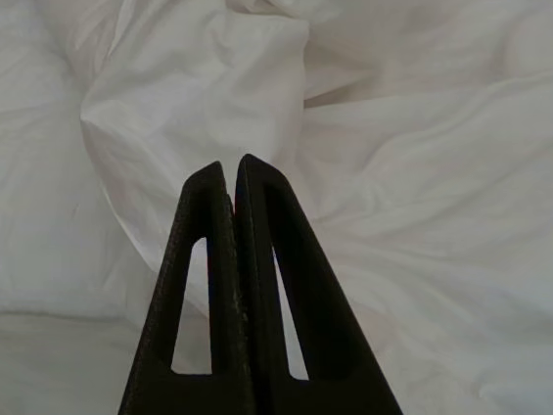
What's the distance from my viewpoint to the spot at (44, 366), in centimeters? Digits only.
47.4
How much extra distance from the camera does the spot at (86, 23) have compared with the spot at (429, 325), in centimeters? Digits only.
15.4
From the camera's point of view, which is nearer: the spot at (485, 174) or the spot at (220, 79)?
spot at (220, 79)
